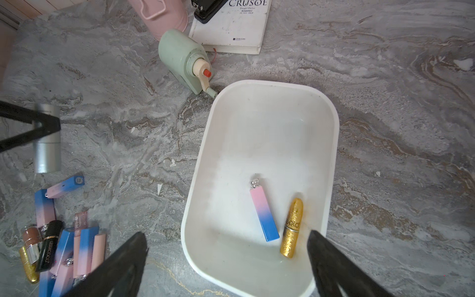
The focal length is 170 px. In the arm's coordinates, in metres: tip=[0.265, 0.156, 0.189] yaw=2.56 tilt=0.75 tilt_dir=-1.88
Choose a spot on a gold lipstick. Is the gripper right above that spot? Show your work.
Gold lipstick: at (294, 217)
Spot straight below the gripper: (256, 211)
Gap right in the image ≈ 0.054 m
Gap up in the image ≈ -0.005 m
Image right, in the arm's axes = (cos(yaw), sin(yaw)) = (cos(2.56), sin(2.56)) = (-0.836, 0.549)
Image up, in the arm's axes = (-sin(yaw), cos(yaw)) = (-0.549, -0.836)
Move = gap right × image right + gap up × image up = 0.054 × (-0.836, 0.549) + (-0.005) × (-0.549, -0.836) = (-0.042, 0.034) m
Target = tip + move = (0.265, 0.156) + (-0.042, 0.034) = (0.223, 0.190) m
Distance to move = √((-0.042)² + 0.034²) = 0.054 m
Lined up (within 0.02 m)? 0.054 ≥ 0.02, so no
